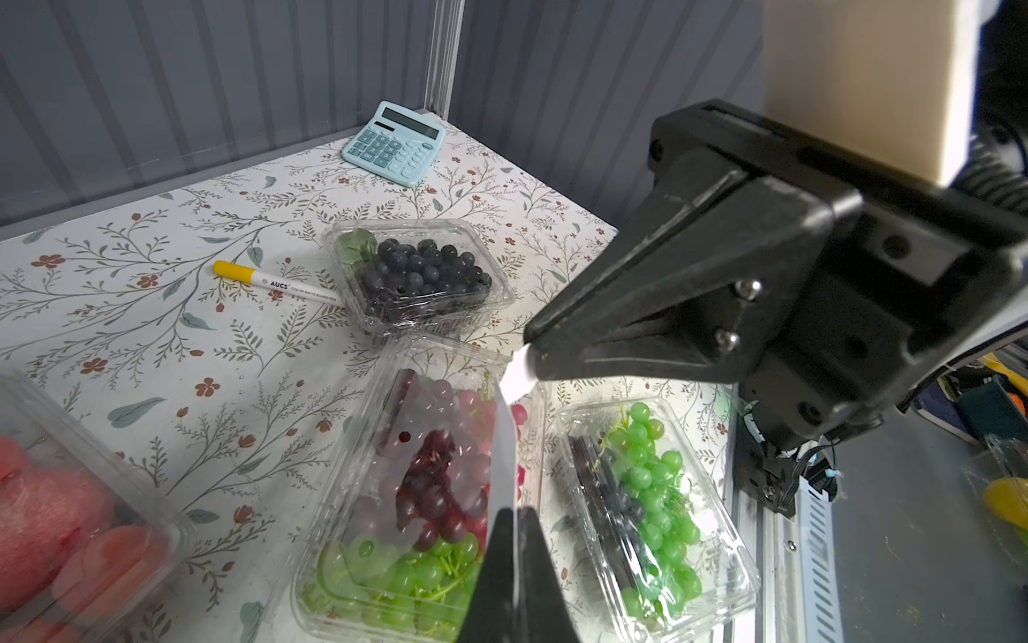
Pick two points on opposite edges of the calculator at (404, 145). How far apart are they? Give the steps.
True size ≈ 12.3 cm
Edges: (363, 128), (434, 159)
Apparent size = sqrt((434 - 363)^2 + (159 - 128)^2) = 77 px
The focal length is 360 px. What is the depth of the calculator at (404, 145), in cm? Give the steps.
Depth = focal length * true size / apparent size = 360 * 12.3 / 77 = 57.5 cm
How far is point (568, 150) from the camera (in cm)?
71.9
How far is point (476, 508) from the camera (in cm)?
26.1
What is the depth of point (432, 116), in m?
0.742
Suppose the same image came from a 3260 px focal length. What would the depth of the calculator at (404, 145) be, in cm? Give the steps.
Depth = focal length * true size / apparent size = 3260 * 12.3 / 77 = 520.8 cm
